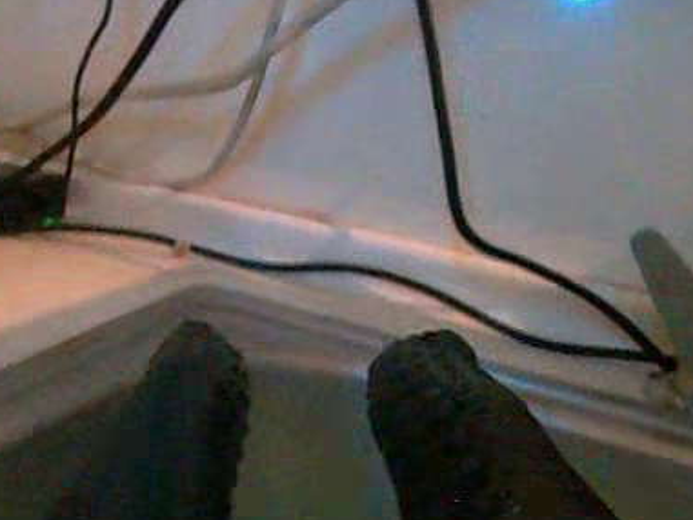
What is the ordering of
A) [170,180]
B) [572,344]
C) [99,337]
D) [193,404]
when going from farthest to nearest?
[170,180]
[572,344]
[99,337]
[193,404]

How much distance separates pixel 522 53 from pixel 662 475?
0.210m

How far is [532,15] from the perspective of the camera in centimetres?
37.7

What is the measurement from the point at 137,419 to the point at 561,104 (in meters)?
0.345

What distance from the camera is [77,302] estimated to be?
0.359m

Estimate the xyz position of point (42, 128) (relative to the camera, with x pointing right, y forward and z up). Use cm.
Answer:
(-20.5, 47.7, 9.0)

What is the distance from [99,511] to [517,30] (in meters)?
0.362

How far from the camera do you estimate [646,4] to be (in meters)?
0.362

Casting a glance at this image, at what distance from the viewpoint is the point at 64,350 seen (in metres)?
0.299

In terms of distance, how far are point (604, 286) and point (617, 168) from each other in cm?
6.0

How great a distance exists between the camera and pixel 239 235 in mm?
452

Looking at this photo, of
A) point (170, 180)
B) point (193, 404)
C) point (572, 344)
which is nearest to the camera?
point (193, 404)

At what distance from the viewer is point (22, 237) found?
1.455 ft

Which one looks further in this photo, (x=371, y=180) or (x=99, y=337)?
(x=371, y=180)

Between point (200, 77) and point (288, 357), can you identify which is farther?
point (200, 77)

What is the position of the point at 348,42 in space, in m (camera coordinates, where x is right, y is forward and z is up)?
(0.000, 0.401, 0.117)

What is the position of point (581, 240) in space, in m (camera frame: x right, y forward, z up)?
(0.121, 0.393, 0.009)

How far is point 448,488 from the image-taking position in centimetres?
7.2

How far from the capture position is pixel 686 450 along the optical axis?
320 mm

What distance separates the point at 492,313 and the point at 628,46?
0.480 ft

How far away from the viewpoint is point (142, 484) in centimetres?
6.4

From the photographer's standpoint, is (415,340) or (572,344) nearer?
(415,340)

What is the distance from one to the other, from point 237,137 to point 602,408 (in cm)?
25.0
